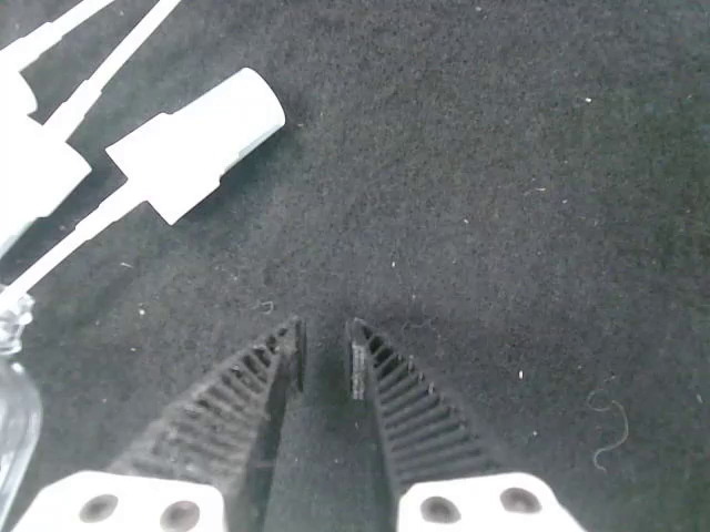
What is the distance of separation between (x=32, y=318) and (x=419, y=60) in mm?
125

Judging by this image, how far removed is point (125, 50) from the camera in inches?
5.41

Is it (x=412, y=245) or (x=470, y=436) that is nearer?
(x=470, y=436)

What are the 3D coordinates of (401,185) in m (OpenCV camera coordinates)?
(0.014, -0.020, 0.138)

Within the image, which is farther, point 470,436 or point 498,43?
point 498,43

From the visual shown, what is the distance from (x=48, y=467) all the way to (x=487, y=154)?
0.466 ft

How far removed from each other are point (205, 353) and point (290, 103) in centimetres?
7.1

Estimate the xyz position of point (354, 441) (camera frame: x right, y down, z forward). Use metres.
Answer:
(0.001, 0.048, 0.132)

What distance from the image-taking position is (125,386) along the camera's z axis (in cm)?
13.2

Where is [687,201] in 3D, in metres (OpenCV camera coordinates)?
(0.094, -0.016, 0.140)

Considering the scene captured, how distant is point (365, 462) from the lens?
132 millimetres

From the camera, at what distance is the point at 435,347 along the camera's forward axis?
135mm

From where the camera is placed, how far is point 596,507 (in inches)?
5.22

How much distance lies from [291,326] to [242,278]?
23 mm

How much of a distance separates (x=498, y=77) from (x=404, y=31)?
2.9 cm

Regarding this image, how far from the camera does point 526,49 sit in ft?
0.466

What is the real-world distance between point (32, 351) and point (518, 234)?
132 millimetres

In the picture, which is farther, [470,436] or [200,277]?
[200,277]

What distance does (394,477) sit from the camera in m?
0.081

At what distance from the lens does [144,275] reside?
13.4 centimetres

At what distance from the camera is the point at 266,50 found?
5.49 inches
